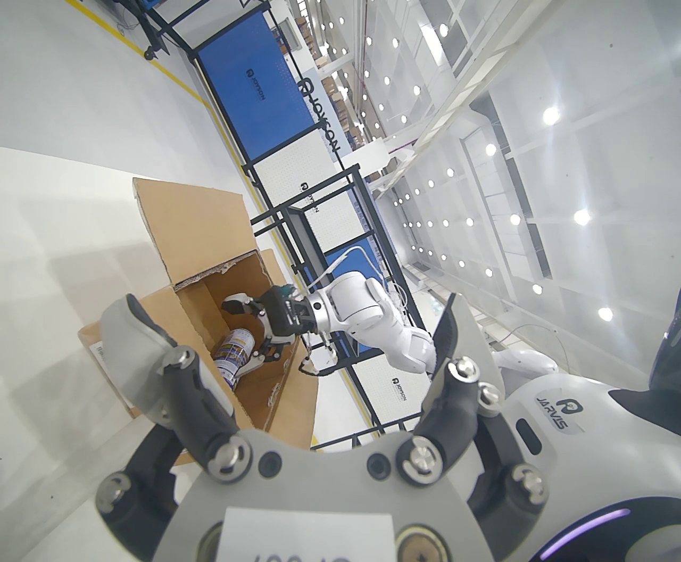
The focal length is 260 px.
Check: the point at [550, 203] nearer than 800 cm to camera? yes
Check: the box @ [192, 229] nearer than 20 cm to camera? no
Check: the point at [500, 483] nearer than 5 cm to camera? no
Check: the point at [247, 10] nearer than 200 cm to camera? no
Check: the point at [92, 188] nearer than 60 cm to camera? yes
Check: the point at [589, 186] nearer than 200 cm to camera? no
